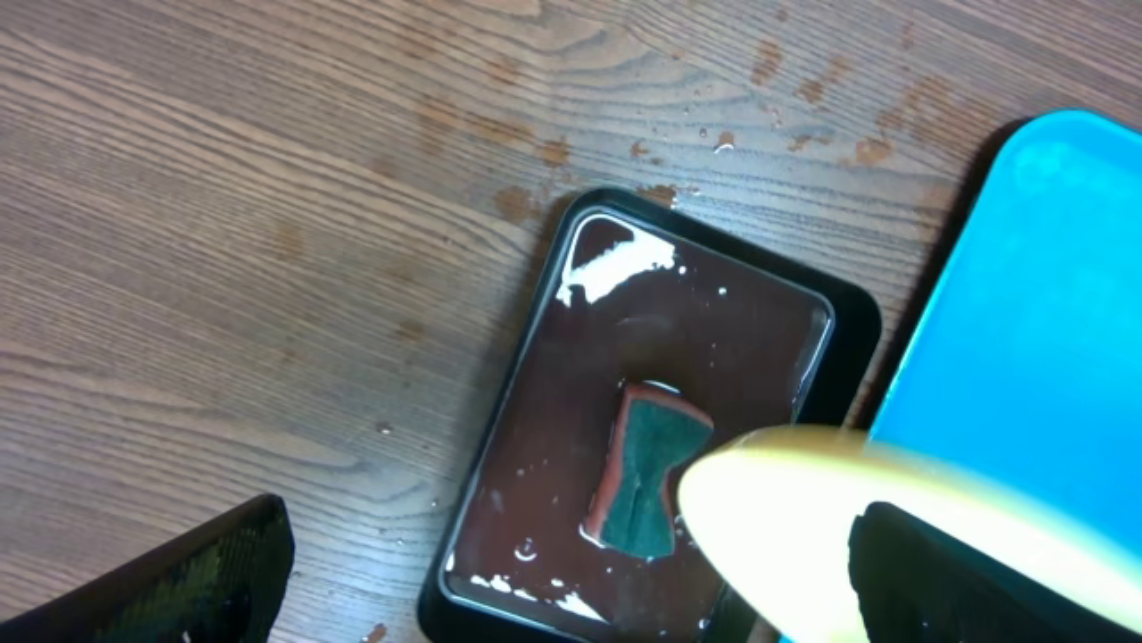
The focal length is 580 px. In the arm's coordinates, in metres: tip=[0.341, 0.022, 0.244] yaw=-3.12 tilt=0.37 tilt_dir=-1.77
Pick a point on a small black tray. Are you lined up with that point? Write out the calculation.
Small black tray: at (438, 604)
Going straight down, the gripper lands at: (534, 339)
Gap right in the picture ≈ -0.057 m
Gap up in the picture ≈ -0.159 m
Picture right, in the arm's axes = (cos(yaw), sin(yaw)) = (cos(-3.12), sin(-3.12)) = (-1.000, -0.022)
Picture up, in the arm's axes = (-sin(yaw), cos(yaw)) = (0.022, -1.000)
Move = gap right × picture right + gap up × picture up = -0.057 × (-1.000, -0.022) + (-0.159) × (0.022, -1.000) = (0.054, 0.160) m
Goal = tip + move = (0.341, 0.022) + (0.054, 0.160) = (0.395, 0.182) m
Distance to move = √(0.054² + 0.160²) = 0.169 m
Lined up (within 0.02 m)? 0.169 ≥ 0.02, so no
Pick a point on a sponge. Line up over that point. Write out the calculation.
Sponge: at (664, 429)
Going straight down, the gripper lands at: (534, 339)
Gap right in the picture ≈ 0.072 m
Gap up in the picture ≈ -0.047 m
Picture right, in the arm's axes = (cos(yaw), sin(yaw)) = (cos(-3.12), sin(-3.12)) = (-1.000, -0.022)
Picture up, in the arm's axes = (-sin(yaw), cos(yaw)) = (0.022, -1.000)
Move = gap right × picture right + gap up × picture up = 0.072 × (-1.000, -0.022) + (-0.047) × (0.022, -1.000) = (-0.073, 0.045) m
Goal = tip + move = (0.341, 0.022) + (-0.073, 0.045) = (0.268, 0.067) m
Distance to move = √((-0.073)² + 0.045²) = 0.086 m
Lined up already (within 0.02 m)? 0.086 ≥ 0.02, so no
